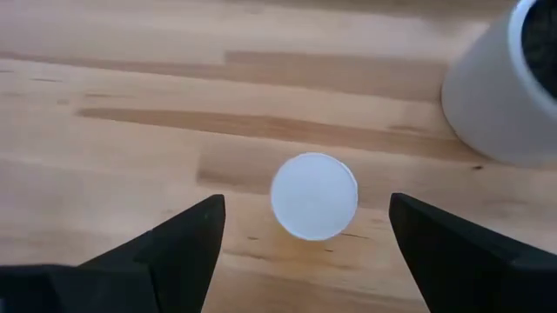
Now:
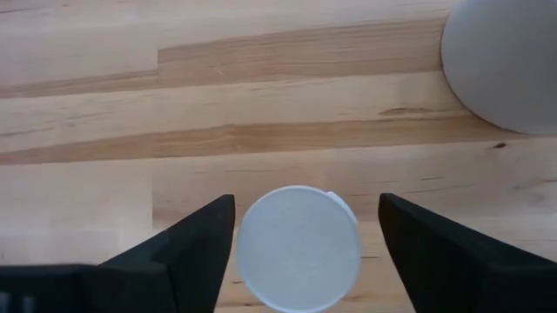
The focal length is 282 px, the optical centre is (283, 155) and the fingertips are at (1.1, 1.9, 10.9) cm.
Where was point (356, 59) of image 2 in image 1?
[375, 84]
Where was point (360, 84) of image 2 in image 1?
[376, 103]
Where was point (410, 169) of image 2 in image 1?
[407, 174]
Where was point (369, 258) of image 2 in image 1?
[361, 238]
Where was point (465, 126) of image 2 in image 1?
[452, 148]
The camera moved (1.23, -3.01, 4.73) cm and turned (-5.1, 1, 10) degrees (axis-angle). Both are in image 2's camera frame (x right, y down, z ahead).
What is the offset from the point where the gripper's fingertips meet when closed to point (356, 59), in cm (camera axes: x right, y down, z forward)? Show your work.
In image 1: (375, 84)
Lens distortion: small
With the camera's turn undone = (375, 84) rotated by (5.1, -1, -10) degrees = (356, 42)
Disparity in y = 42 - 59 = -17 px
Pixels from centre = 42 - 155 = -113 px
Depth = (focal length * move down - pixels from centre * move ahead) / disparity = (282 * (-3.01) - (-113) * 4.73) / (-17) = (-848.82 - (-534.49)) / (-17) = -314.33 / (-17) = 18.5 cm
Right of the camera = (x - centre x) * depth / focal length = (356 - 283) * 18.5 / 282 = 4.8 cm
Down from the camera = (y - centre y) * depth / focal length = (59 - 155) * 18.5 / 282 = -6.3 cm
From the fingertips = (right, down, depth) - fingertips = (4.8, -6.3, 18.5) - (1.1, 1.9, 10.9) = (3.7, -8.2, 7.6) cm
Between the fingers? no
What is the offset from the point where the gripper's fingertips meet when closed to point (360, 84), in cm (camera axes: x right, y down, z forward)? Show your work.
In image 1: (376, 103)
Lens distortion: small
With the camera's turn undone = (376, 103) rotated by (5.1, -1, -10) degrees = (360, 62)
Disparity in y = 62 - 84 = -22 px
Pixels from centre = 62 - 155 = -93 px
Depth = (focal length * move down - pixels from centre * move ahead) / disparity = (282 * (-3.01) - (-93) * 4.73) / (-22) = (-848.82 - (-439.89)) / (-22) = -408.93 / (-22) = 18.6 cm
Right of the camera = (x - centre x) * depth / focal length = (360 - 283) * 18.6 / 282 = 5.1 cm
Down from the camera = (y - centre y) * depth / focal length = (84 - 155) * 18.6 / 282 = -4.7 cm
From the fingertips = (right, down, depth) - fingertips = (5.1, -4.7, 18.6) - (1.1, 1.9, 10.9) = (4.0, -6.6, 7.7) cm
Between the fingers? no
